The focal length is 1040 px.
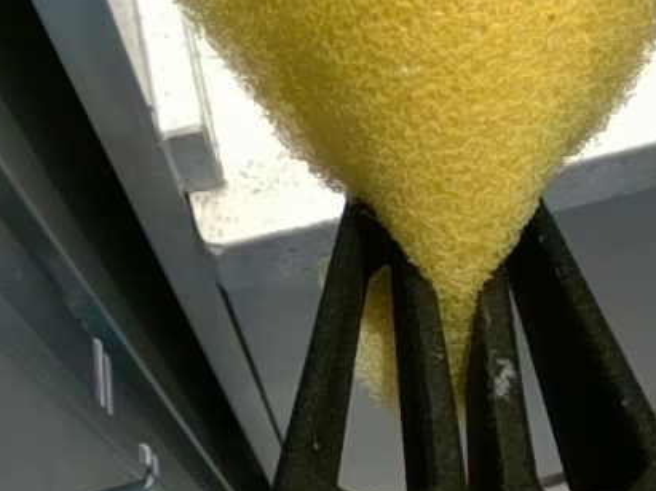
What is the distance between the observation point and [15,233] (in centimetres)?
28.5

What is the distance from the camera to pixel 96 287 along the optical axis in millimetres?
332

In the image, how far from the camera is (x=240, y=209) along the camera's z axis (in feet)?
1.100

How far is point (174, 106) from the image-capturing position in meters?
0.290

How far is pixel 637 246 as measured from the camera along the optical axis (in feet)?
1.586

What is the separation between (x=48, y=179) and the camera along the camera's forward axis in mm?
291

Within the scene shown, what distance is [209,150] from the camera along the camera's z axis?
12.12 inches

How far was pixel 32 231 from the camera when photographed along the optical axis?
28.7 centimetres
